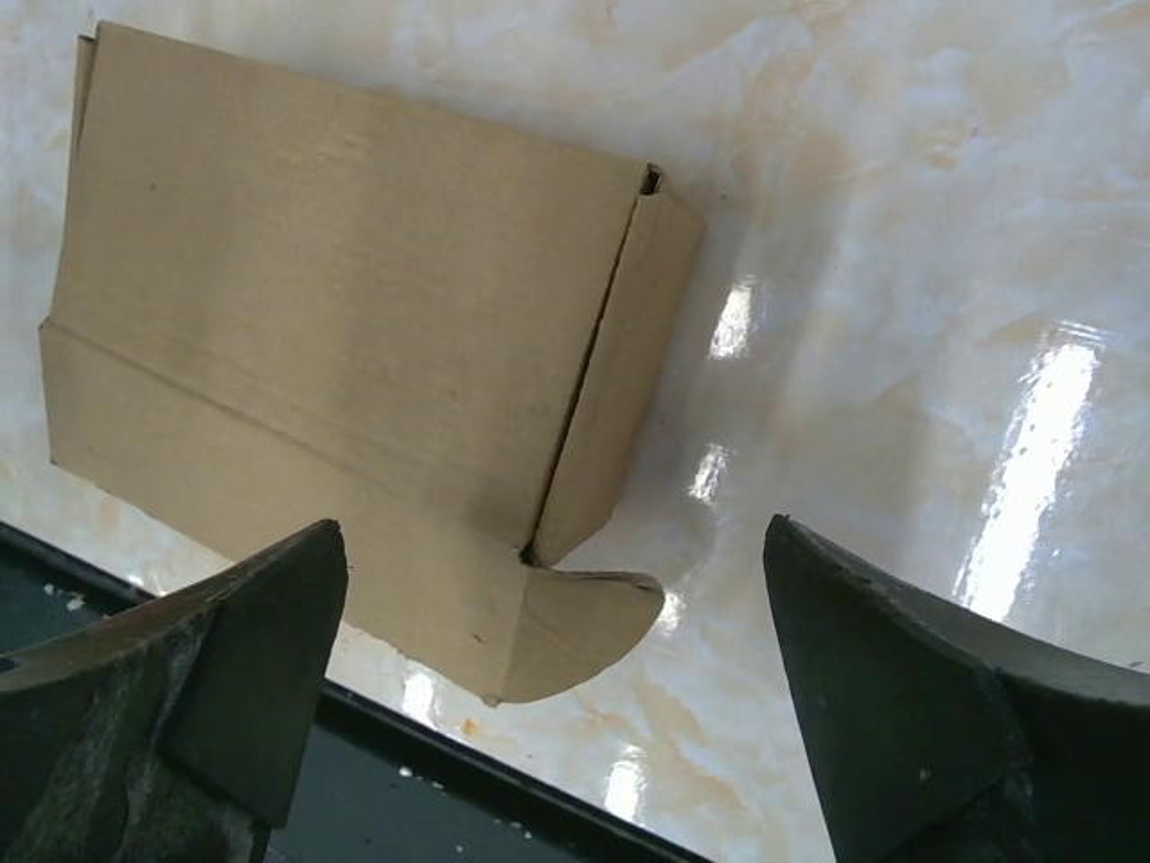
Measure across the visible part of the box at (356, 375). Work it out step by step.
True size: about 18.2 cm
Edges: (54, 300), (633, 444)
Size in the image = sqrt((633 - 54)^2 + (444 - 300)^2) = 597 px
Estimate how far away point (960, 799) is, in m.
0.08
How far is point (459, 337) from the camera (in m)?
0.17
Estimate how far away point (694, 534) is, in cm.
20.8
